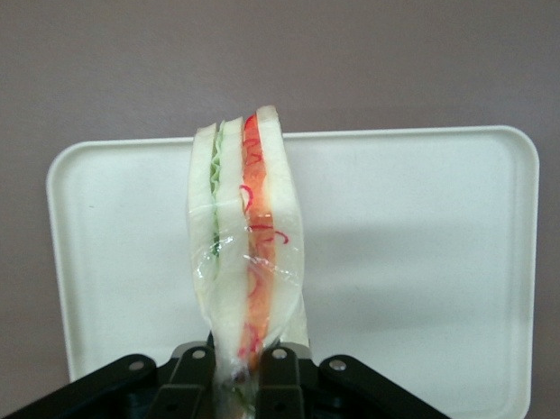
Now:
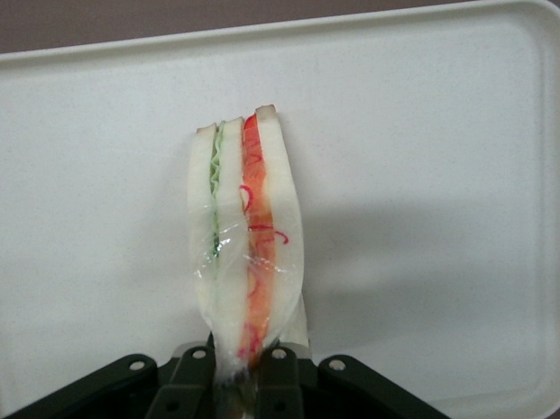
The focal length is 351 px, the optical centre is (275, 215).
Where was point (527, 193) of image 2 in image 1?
[503, 261]
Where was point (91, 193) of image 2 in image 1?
[182, 240]
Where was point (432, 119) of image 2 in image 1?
[438, 203]
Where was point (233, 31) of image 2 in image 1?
[300, 132]
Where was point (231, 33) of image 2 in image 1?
[298, 133]
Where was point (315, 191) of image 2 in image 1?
[348, 250]
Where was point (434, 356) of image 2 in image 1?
[428, 380]
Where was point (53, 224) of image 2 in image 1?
[150, 261]
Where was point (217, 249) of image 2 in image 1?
moved
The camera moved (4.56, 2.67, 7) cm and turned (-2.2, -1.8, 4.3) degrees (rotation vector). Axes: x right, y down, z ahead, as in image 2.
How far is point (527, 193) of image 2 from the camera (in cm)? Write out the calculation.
In image 1: (503, 261)
Lens distortion: small
With the camera's turn undone = (503, 261) rotated by (2.2, 1.8, -4.3) degrees = (521, 230)
Disparity in y = 230 - 193 = 37 px
Pixels from centre = 230 - 215 = 15 px
Depth = (focal length * move down - pixels from centre * move ahead) / disparity = (351 * 2.67 - 15 * 7) / 37 = (937.17 - 105) / 37 = 832.17 / 37 = 22.5 cm
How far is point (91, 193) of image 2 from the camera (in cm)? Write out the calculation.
In image 1: (182, 240)
Lens distortion: small
With the camera's turn undone = (182, 240) rotated by (2.2, 1.8, -4.3) degrees = (196, 233)
Disparity in x = 196 - 91 = 105 px
Pixels from centre = 196 - 275 = -79 px
Depth = (focal length * move right - pixels from centre * move ahead) / disparity = (351 * 4.56 - (-79) * 7) / 105 = (1600.56 - (-553)) / 105 = 2153.56 / 105 = 20.5 cm
